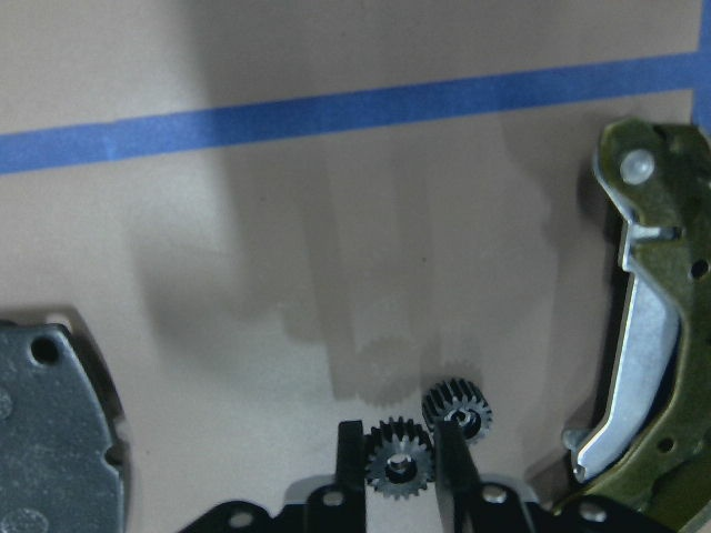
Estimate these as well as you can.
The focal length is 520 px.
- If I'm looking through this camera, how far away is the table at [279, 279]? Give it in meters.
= 0.155
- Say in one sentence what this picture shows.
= A close view of a black gripper at two small metal gears on a pale, blue-taped surface, with larger metal parts on either side.
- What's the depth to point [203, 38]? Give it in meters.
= 0.130
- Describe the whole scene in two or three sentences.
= A black two-fingered gripper reaches in from the bottom edge, with one small toothed metal gear between its fingers and another gear just beside them. A dark grey plate with a hole lies at the left, and a curved olive-gold and silver metal part lies at the right. They are on a pale beige surface crossed by a strip of blue tape.
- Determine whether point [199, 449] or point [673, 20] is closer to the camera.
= point [673, 20]
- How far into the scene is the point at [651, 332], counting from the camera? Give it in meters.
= 0.163
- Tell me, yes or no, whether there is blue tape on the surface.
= Yes, there is blue tape.
